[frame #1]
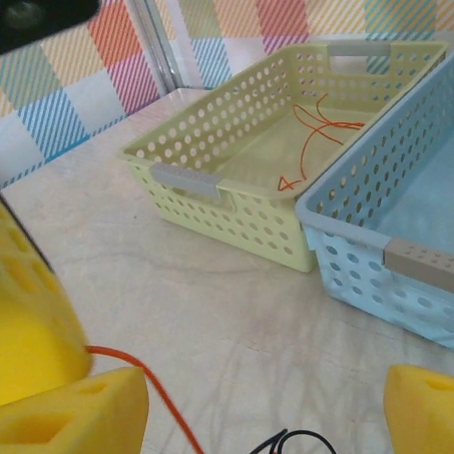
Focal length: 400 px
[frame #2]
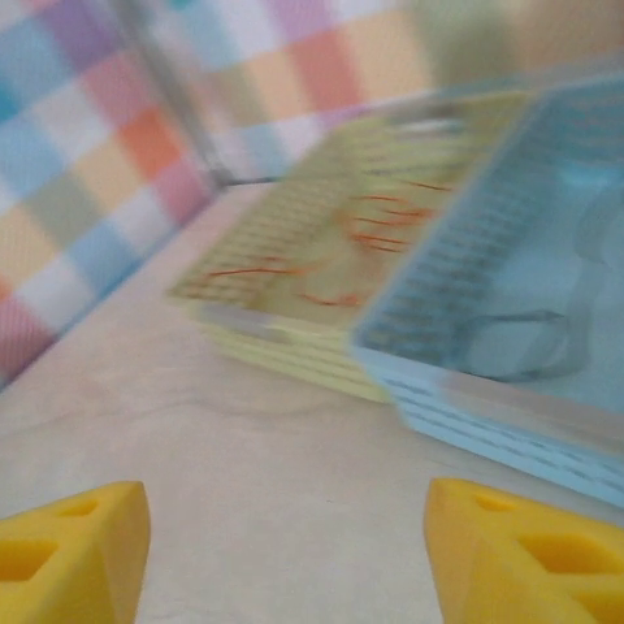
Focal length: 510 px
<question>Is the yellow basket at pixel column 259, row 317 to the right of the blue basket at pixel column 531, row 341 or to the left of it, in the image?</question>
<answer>Left.</answer>
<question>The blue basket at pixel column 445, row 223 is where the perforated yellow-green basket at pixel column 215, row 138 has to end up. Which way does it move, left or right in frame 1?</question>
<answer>Right.</answer>
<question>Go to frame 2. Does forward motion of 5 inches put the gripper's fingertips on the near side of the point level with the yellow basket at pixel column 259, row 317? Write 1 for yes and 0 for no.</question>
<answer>1</answer>
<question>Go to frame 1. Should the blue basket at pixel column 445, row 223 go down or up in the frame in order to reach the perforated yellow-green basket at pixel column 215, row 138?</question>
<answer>Up.</answer>
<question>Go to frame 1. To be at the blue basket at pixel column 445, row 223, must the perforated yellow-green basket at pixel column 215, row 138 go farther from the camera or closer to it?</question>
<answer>Closer.</answer>
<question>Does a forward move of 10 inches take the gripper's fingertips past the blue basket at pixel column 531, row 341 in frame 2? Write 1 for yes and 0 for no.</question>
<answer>1</answer>
